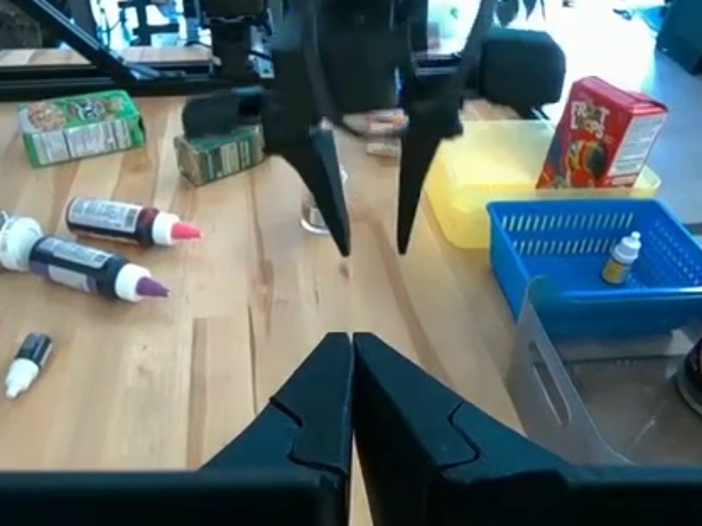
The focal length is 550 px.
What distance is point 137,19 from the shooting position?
280.3cm

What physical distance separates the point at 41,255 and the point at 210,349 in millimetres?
159

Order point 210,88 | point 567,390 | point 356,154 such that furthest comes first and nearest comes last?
point 210,88 > point 356,154 > point 567,390

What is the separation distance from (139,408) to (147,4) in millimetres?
3098

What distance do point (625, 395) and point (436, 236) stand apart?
20.4 cm

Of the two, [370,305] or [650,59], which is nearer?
[370,305]

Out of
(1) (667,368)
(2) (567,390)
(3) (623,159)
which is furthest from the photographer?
(3) (623,159)

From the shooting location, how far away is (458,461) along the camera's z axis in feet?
0.197

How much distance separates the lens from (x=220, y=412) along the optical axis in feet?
1.178

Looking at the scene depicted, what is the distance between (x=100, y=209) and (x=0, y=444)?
0.695ft

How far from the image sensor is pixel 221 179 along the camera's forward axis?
569 mm

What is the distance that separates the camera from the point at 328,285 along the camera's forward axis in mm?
458

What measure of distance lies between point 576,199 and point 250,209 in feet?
0.956

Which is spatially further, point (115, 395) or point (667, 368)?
point (667, 368)

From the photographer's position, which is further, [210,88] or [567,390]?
[210,88]

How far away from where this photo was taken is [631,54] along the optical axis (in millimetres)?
3366

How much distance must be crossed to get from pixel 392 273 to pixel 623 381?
19.0 cm

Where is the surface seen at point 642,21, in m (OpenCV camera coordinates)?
(1.906, -1.594, 3.756)

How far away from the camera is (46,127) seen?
0.551 m

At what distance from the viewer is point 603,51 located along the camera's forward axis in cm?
340.7

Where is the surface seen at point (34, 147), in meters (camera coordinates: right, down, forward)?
(-0.332, -0.121, 0.548)

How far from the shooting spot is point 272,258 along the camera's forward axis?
479 mm

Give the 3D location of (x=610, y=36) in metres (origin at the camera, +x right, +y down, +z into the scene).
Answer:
(1.625, -1.432, 3.586)
